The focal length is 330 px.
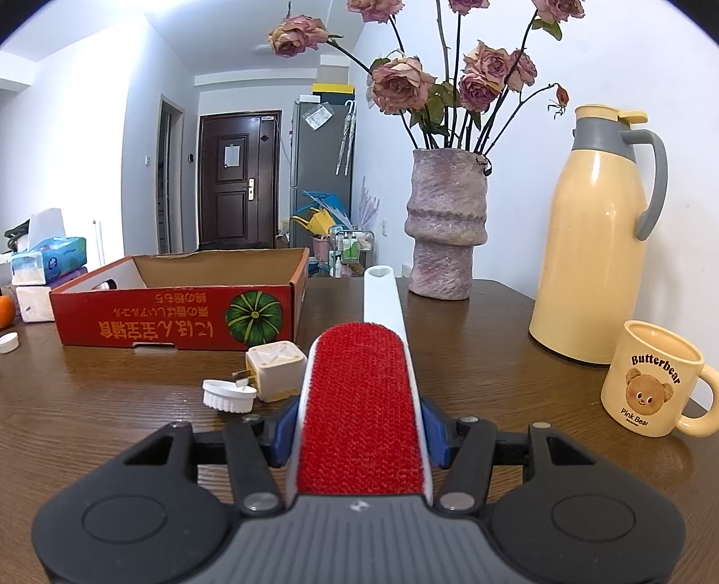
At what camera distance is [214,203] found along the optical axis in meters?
4.15

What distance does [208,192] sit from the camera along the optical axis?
4.06 m

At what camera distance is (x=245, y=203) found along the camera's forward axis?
4243 mm

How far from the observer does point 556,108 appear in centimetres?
33.8

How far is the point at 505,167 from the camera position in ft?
2.31

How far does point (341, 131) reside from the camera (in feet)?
8.63

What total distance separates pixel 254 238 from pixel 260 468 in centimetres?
479.6

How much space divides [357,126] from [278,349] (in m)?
2.82

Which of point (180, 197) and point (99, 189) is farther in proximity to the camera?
point (180, 197)

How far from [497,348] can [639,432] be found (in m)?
0.19

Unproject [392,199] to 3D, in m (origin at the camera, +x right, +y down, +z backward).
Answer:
(0.168, -0.660, -1.680)

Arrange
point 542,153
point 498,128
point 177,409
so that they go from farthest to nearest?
point 498,128 > point 542,153 > point 177,409

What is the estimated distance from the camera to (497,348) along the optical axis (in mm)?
365

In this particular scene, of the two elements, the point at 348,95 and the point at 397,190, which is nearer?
the point at 397,190

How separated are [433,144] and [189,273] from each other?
0.44 m

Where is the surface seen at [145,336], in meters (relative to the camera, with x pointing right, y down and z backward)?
(-0.234, 0.013, -0.309)

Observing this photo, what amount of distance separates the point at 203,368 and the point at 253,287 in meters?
0.09

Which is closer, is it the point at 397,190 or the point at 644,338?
the point at 644,338

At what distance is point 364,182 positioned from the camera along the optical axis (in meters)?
2.32

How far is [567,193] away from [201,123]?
490.1 centimetres

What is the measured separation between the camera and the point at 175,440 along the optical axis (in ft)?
0.24

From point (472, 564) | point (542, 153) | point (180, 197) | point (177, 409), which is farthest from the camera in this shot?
point (180, 197)

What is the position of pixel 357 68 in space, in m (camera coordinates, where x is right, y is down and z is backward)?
(-0.029, -2.325, -2.384)
